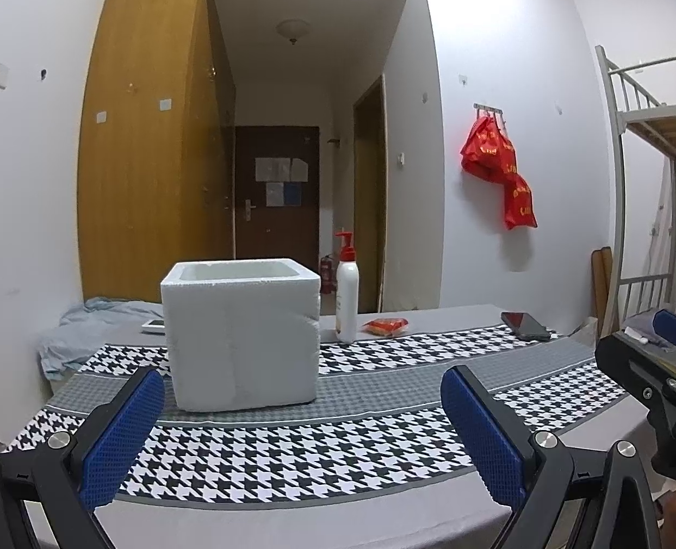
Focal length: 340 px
(1) Please tell me the depth of pixel (162,90) as seen from the camera. Give it in metres.
Solution: 1.28 m
(2) pixel (401,31) further from lens than pixel (35,222)
Solution: yep
(3) What distance separates pixel (587,309) from the camera? Give it in metres.
Solution: 1.97 m
(4) Which has the lower depth value, pixel (571,188) or pixel (47,179)?
Solution: pixel (47,179)
(5) Tell me the distance between pixel (35,222) and pixel (587,309). Give it in metres.
Solution: 3.29 m
(6) I'd like the distance from the camera to pixel (176,66). Give it in metres.
Solution: 1.27 m
